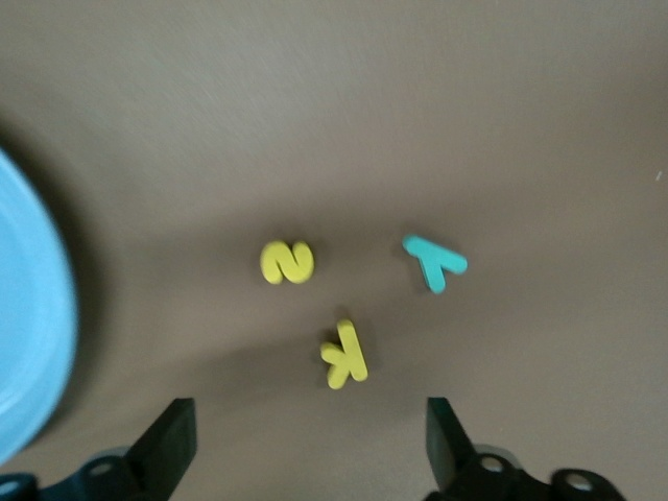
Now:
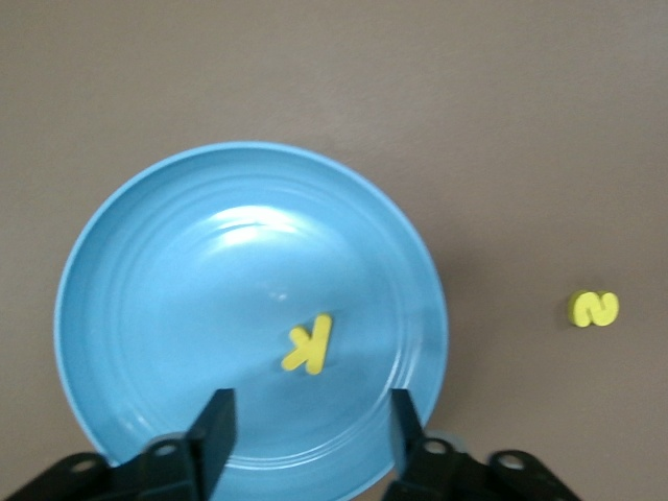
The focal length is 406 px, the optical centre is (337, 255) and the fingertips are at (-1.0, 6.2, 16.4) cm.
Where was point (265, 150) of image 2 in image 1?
out of view
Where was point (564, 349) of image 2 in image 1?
[260, 308]
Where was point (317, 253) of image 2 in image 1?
out of view
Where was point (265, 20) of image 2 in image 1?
out of view
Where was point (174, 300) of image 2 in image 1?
out of view
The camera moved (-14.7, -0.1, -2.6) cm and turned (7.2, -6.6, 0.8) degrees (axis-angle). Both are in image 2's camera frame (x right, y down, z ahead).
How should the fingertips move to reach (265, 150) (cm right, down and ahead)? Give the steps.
In image 1: out of view, so can't triangulate
Depth ≈ 19.6 cm
Right of the camera = (x − centre x) × depth ÷ focal length = (265 − 337) × 19.6 ÷ 406 = -3.5 cm
Down from the camera = (y − centre y) × depth ÷ focal length = (150 − 255) × 19.6 ÷ 406 = -5.1 cm
From the fingertips = (right, down, depth) − fingertips = (-3.5, -5.1, 19.6) − (-1.0, 6.2, 16.4) = (-2.5, -11.3, 3.2) cm
Between the fingers? no
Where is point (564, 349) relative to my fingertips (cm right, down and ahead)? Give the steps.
In image 1: (260, 308)
Lens distortion: small
With the camera's turn undone = (260, 308) rotated by (-7.2, 6.6, -0.8) degrees = (307, 361)
Parallax in x = 307 − 564 = -257 px
Pixels from centre = 307 − 337 = -30 px
Depth = (focal length × move right − pixels from centre × move ahead) ÷ parallax = (406 × (-14.7) − (-30) × (-2.6)) ÷ (-257) = (-5968.2 − 78) ÷ (-257) = -6046.2 ÷ (-257) = 23.5 cm
Right of the camera ≈ 13.3 cm
Down from the camera ≈ 5.5 cm
From the fingertips = (right, down, depth) − fingertips = (13.3, 5.5, 23.5) − (-1.0, 6.2, 16.4) = (14.3, -0.7, 7.1) cm
Between the fingers? no
